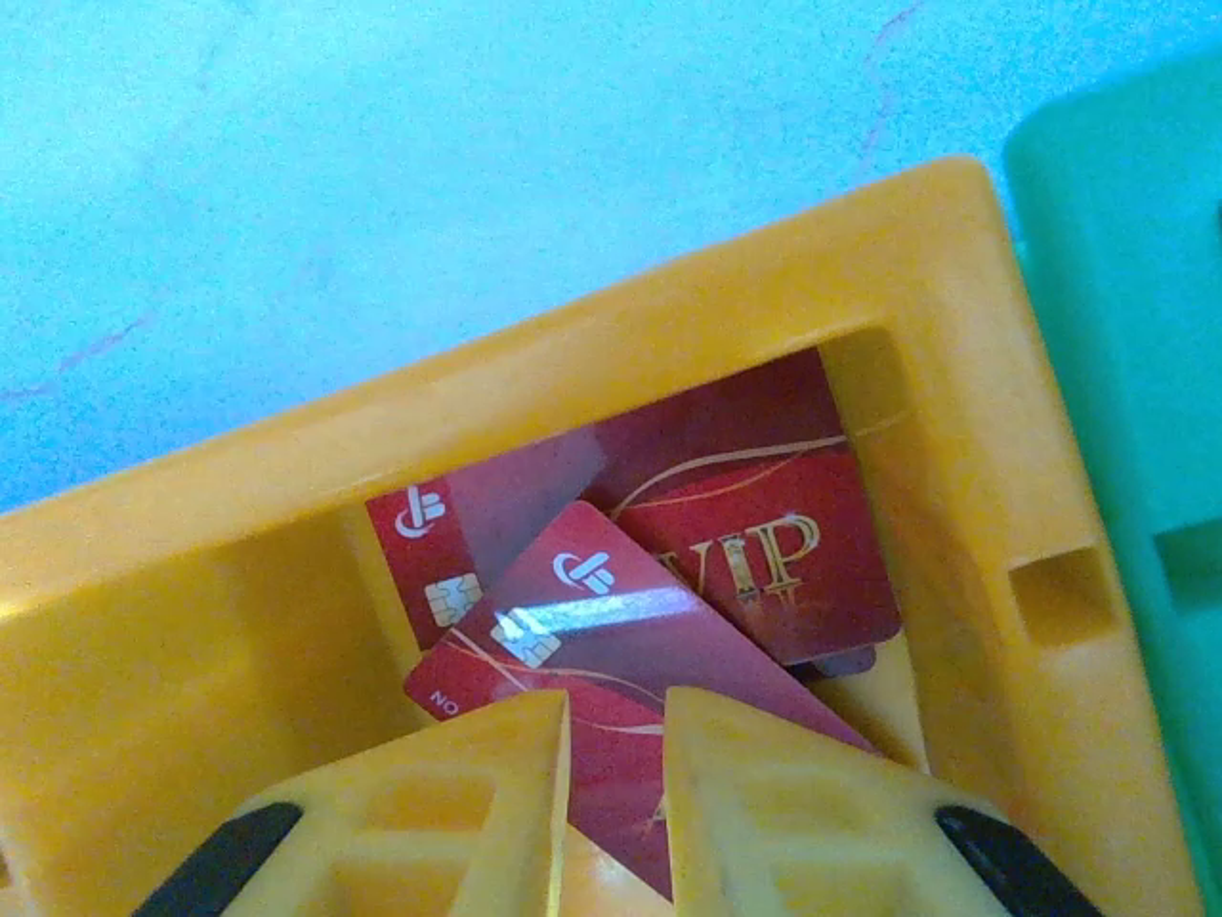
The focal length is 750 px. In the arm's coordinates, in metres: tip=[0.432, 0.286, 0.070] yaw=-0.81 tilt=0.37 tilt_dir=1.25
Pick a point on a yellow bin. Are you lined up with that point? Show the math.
Yellow bin: pixel (205, 639)
Where the gripper would land: (653, 626)
Offset right in the image ≈ -0.061 m
Offset up in the image ≈ 0.006 m
Image right, in the arm's axes = (cos(yaw), sin(yaw)) = (cos(-0.81), sin(-0.81)) = (0.689, -0.724)
Image up, in the arm's axes = (-sin(yaw), cos(yaw)) = (0.724, 0.689)
Move = offset right × image right + offset up × image up = -0.061 × (0.689, -0.724) + 0.006 × (0.724, 0.689) = (-0.038, 0.048) m
Goal = tip + move = (0.432, 0.286) + (-0.038, 0.048) = (0.394, 0.334) m
Length of the move = √((-0.038)² + 0.048²) = 0.061 m
Lined up (within 0.02 m)? 0.061 ≥ 0.02, so no
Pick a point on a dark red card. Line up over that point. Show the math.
Dark red card: pixel (587, 616)
Where the gripper would land: (653, 626)
Offset right in the image ≈ -0.011 m
Offset up in the image ≈ 0.001 m
Image right, in the arm's axes = (cos(yaw), sin(yaw)) = (cos(-0.81), sin(-0.81)) = (0.689, -0.724)
Image up, in the arm's axes = (-sin(yaw), cos(yaw)) = (0.724, 0.689)
Move = offset right × image right + offset up × image up = -0.011 × (0.689, -0.724) + 0.001 × (0.724, 0.689) = (-0.007, 0.009) m
Goal = tip + move = (0.432, 0.286) + (-0.007, 0.009) = (0.425, 0.295) m
Length of the move = √((-0.007)² + 0.009²) = 0.011 m
Lined up before the move (within 0.02 m)? 0.011 < 0.02, so yes
